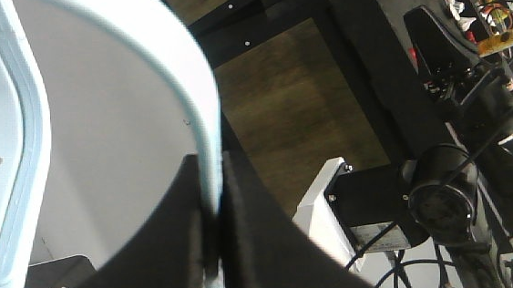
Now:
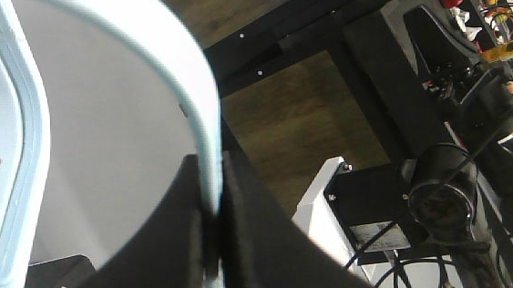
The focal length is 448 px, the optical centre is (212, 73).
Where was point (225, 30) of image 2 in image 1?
[214, 1]
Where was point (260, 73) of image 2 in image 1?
[247, 43]
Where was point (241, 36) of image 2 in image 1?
[230, 6]
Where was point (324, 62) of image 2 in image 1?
[310, 30]
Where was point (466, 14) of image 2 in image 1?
[461, 4]
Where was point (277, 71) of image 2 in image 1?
[264, 41]
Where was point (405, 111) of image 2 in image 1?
[386, 77]
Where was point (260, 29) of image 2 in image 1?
out of view
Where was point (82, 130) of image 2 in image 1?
[68, 93]
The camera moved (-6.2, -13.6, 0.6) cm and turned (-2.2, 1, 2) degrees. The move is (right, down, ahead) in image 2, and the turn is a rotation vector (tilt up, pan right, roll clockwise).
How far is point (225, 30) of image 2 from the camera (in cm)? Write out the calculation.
Same point in image 1: (214, 1)
Lens distortion: small
Without the rotation = (214, 1) rotated by (2.2, -1, -2) degrees = (203, -17)
Disparity in y = -17 − 30 = -47 px
Pixels from centre = -17 − 73 = -90 px
Depth = (focal length × move down − pixels from centre × move ahead) / disparity = (448 × (-13.6) − (-90) × 0.6) / (-47) = (-6092.8 − (-54)) / (-47) = -6038.8 / (-47) = 128.5 cm
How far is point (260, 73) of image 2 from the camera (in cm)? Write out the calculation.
Same point in image 1: (247, 43)
Lens distortion: small
Without the rotation = (247, 43) rotated by (2.2, -1, -2) degrees = (238, 25)
Disparity in y = 25 − 73 = -48 px
Pixels from centre = 25 − 73 = -48 px
Depth = (focal length × move down − pixels from centre × move ahead) / disparity = (448 × (-13.6) − (-48) × 0.6) / (-48) = (-6092.8 − (-28.8)) / (-48) = -6064 / (-48) = 126.3 cm
